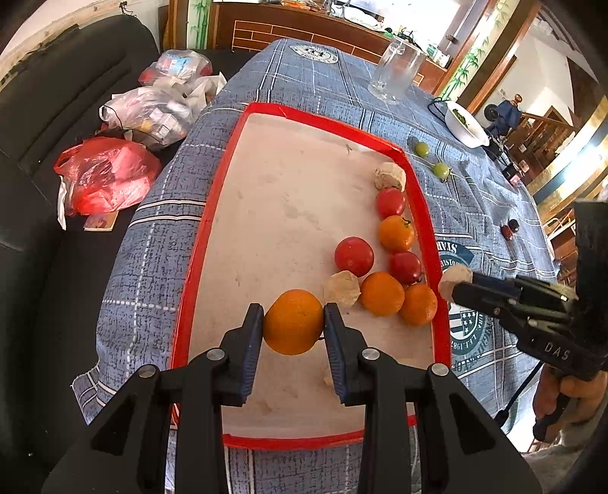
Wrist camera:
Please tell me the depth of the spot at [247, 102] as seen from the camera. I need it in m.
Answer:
0.257 metres
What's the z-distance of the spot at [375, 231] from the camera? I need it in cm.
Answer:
21.9 centimetres
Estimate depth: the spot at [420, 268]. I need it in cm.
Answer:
18.8 centimetres
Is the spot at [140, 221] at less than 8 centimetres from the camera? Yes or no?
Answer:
no
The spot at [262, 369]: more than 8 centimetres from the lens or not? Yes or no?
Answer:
yes
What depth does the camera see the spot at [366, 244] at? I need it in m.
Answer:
0.179 metres
